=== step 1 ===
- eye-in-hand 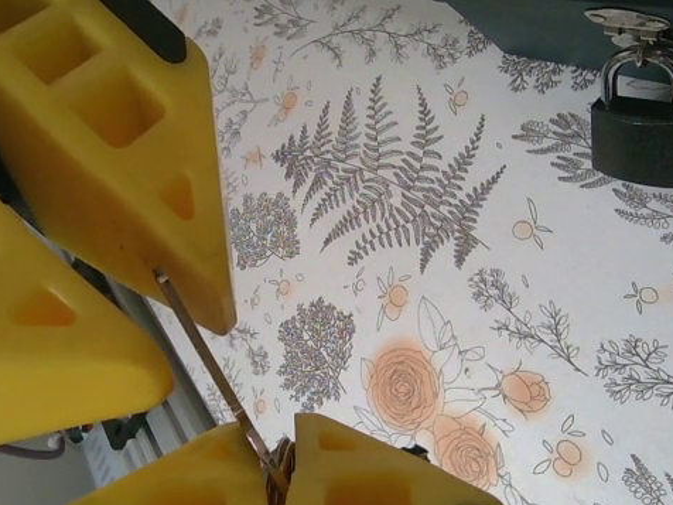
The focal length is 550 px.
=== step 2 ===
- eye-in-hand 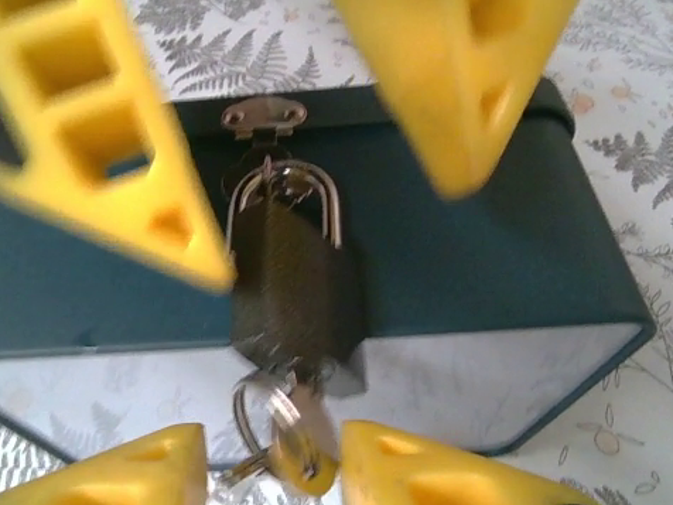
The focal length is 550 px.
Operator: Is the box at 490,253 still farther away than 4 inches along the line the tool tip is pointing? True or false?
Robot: False.
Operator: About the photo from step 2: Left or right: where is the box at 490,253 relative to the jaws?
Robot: right
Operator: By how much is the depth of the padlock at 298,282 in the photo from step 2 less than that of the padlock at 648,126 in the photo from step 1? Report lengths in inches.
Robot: 3.1
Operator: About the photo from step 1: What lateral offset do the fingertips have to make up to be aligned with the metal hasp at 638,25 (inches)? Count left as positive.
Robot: -4.1
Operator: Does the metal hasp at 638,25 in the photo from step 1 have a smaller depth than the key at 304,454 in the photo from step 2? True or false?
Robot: False.
